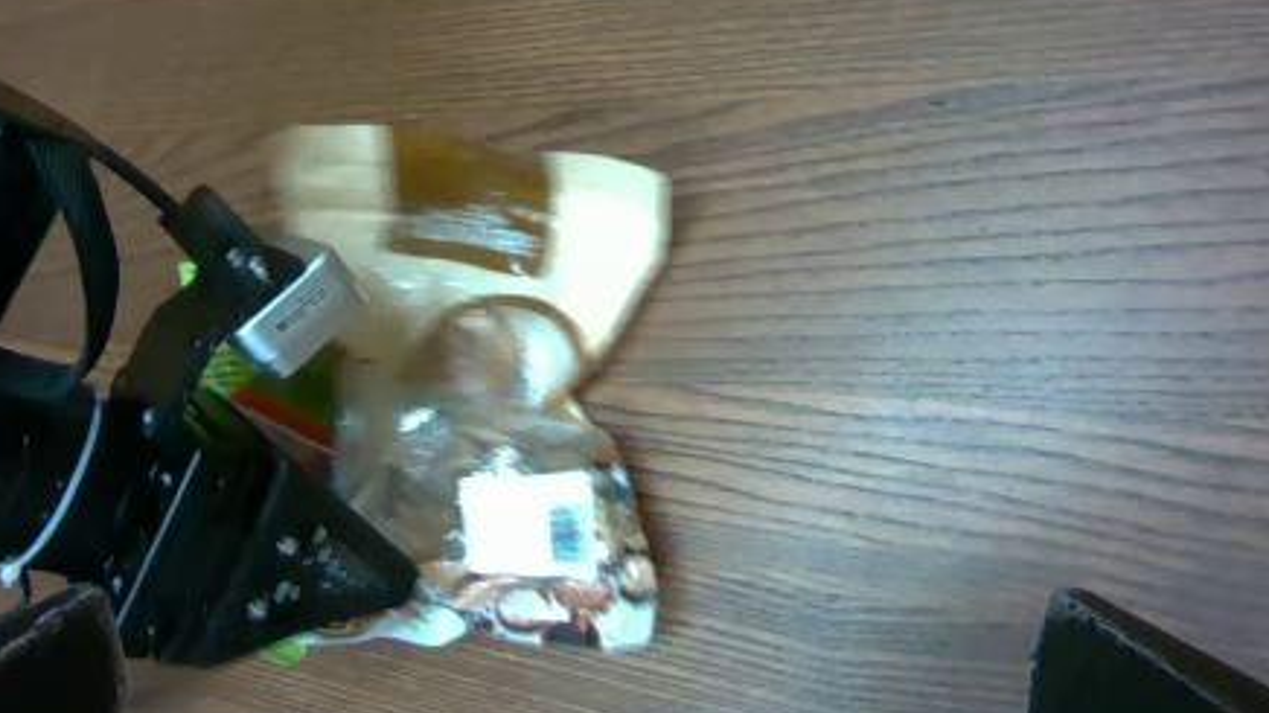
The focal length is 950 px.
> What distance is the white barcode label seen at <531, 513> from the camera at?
35.7 centimeters
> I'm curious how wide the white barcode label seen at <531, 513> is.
3.7 centimeters
